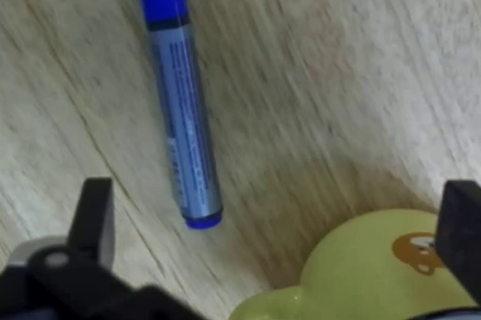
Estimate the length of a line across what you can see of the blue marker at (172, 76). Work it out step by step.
Actual span ≈ 1.7 cm
Edges: (157, 79), (198, 72)
Span in the image = sqrt((198 - 157)^2 + (79 - 72)^2) = 42 px
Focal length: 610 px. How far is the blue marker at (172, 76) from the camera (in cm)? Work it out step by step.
Distance = focal length * actual span / span in the image = 610 * 1.7 / 42 = 24.7 cm
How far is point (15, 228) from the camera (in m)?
0.29
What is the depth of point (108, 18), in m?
0.25
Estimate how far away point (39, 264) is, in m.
0.11
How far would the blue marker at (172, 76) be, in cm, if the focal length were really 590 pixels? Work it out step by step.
Distance = focal length * actual span / span in the image = 590 * 1.7 / 42 = 23.9 cm
